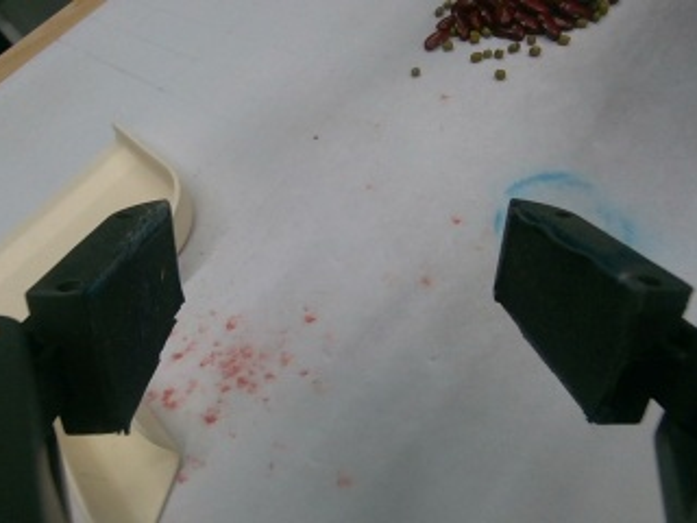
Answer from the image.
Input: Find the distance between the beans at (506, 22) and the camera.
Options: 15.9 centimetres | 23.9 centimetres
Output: 23.9 centimetres
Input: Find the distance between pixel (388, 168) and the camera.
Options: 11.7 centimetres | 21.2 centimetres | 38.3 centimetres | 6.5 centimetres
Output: 21.2 centimetres
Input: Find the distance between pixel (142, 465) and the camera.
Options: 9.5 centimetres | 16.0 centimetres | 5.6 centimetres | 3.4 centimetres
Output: 16.0 centimetres
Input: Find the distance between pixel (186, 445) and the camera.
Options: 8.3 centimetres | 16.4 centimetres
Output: 16.4 centimetres
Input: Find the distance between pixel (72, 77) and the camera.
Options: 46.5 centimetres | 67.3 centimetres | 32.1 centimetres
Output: 32.1 centimetres
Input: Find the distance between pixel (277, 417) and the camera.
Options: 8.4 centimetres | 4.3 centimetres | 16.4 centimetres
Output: 16.4 centimetres
